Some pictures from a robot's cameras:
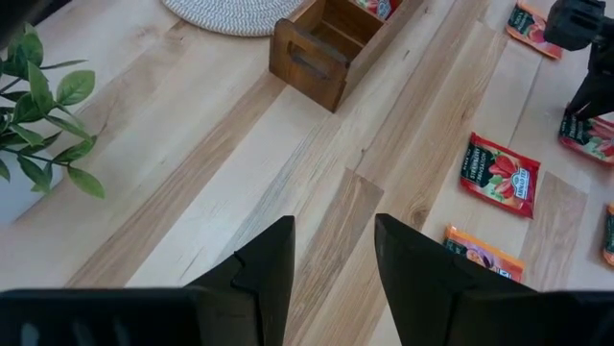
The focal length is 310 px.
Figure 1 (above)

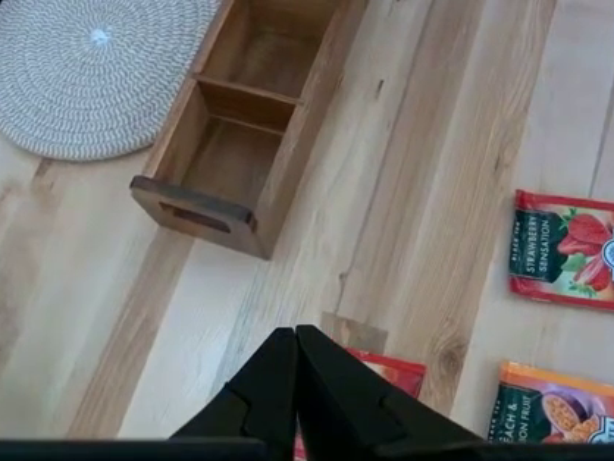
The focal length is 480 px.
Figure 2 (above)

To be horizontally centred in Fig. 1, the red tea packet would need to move left.
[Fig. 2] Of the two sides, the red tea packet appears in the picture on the right.
